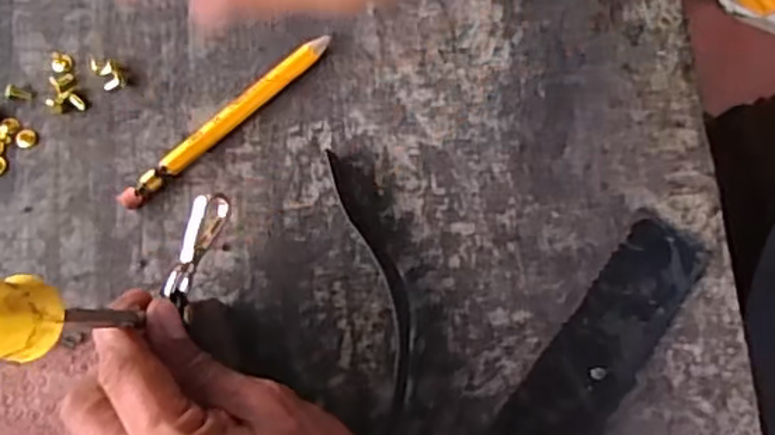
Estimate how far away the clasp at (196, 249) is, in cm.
33.6
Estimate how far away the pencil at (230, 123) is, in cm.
37.6
